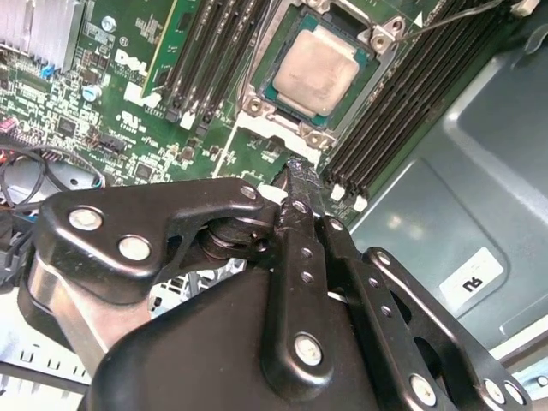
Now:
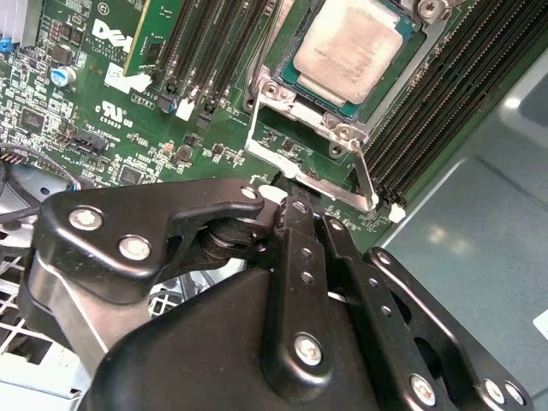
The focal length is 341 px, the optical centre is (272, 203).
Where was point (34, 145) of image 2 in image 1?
[67, 146]
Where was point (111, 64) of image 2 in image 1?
[129, 83]
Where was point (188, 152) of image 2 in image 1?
[191, 152]
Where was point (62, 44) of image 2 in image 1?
[92, 68]
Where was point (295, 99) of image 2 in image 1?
[276, 112]
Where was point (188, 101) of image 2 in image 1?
[190, 113]
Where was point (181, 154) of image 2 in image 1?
[184, 154]
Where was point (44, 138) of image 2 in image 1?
[76, 140]
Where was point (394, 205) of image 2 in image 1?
[358, 197]
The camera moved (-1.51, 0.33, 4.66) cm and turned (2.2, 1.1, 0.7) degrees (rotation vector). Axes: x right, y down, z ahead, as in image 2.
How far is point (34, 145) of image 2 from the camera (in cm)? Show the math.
In image 1: (67, 146)
Lens distortion: small
With the camera's turn undone = (67, 146) rotated by (-2.2, -1.1, -0.7) degrees = (59, 161)
Parallax in x = 59 − 34 = 25 px
Pixels from centre = 59 − 272 = -213 px
Depth = (focal length × move right − pixels from centre × move ahead) ÷ parallax = (341 × (-1.51) − (-213) × 4.66) ÷ 25 = (-514.91 − (-992.58)) ÷ 25 = 477.67 ÷ 25 = 19.1 cm
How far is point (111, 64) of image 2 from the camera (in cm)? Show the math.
In image 1: (129, 83)
Lens distortion: small
With the camera's turn undone = (129, 83) rotated by (-2.2, -1.1, -0.7) degrees = (122, 98)
Parallax in y = 98 − 64 = 34 px
Pixels from centre = 98 − 203 = -105 px
Depth = (focal length × move down − pixels from centre × move ahead) ÷ parallax = (341 × 0.33 − (-105) × 4.66) ÷ 34 = (112.53 − (-489.3)) ÷ 34 = 601.83 ÷ 34 = 17.7 cm
